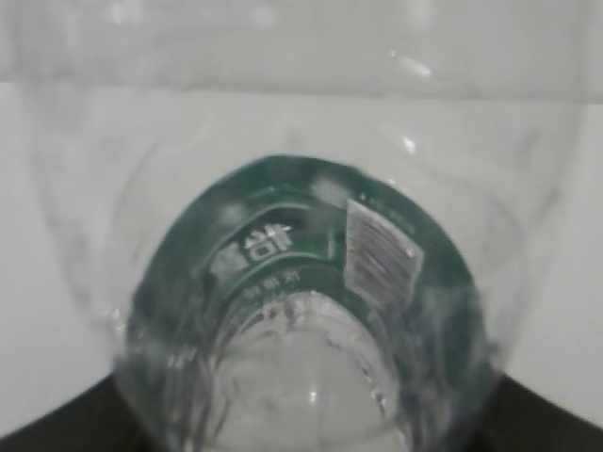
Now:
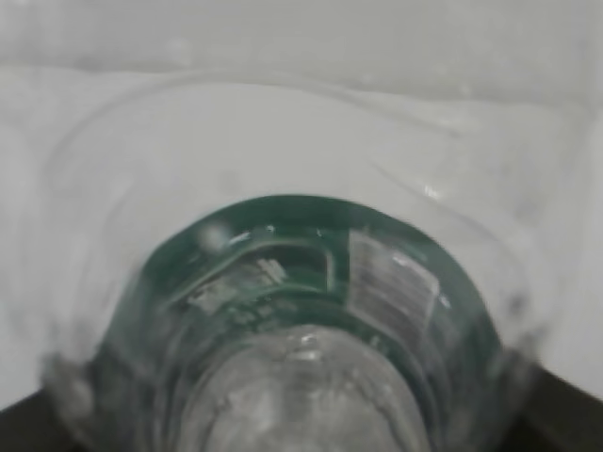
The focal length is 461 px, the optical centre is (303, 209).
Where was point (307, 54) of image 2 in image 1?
[302, 69]
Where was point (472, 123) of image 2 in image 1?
[439, 127]
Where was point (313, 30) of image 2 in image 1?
[306, 51]
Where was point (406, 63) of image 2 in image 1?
[385, 74]
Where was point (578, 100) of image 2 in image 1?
[528, 99]
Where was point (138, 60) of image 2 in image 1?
[159, 80]
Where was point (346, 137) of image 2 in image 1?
[337, 146]
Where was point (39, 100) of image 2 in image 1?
[85, 125]
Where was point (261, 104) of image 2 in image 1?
[267, 118]
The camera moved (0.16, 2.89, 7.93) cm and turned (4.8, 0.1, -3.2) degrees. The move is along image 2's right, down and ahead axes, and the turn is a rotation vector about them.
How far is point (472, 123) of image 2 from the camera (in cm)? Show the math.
In image 1: (439, 127)
Lens distortion: small
With the camera's turn undone = (439, 127) rotated by (-4.8, -0.1, 3.2) degrees = (440, 174)
Shift in y = 174 - 123 = 51 px
Pixels from centre = 174 - 209 = -35 px
Depth = (focal length * move down - pixels from centre * move ahead) / shift = (461 * 2.89 - (-35) * 7.93) / 51 = (1332.29 - (-277.55)) / 51 = 1609.84 / 51 = 31.6 cm
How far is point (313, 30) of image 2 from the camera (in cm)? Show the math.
In image 1: (306, 51)
Lens distortion: small
With the camera's turn undone = (306, 51) rotated by (-4.8, -0.1, 3.2) degrees = (313, 93)
Shift in y = 93 - 30 = 63 px
Pixels from centre = 93 - 209 = -116 px
Depth = (focal length * move down - pixels from centre * move ahead) / shift = (461 * 2.89 - (-116) * 7.93) / 63 = (1332.29 - (-919.88)) / 63 = 2252.17 / 63 = 35.7 cm
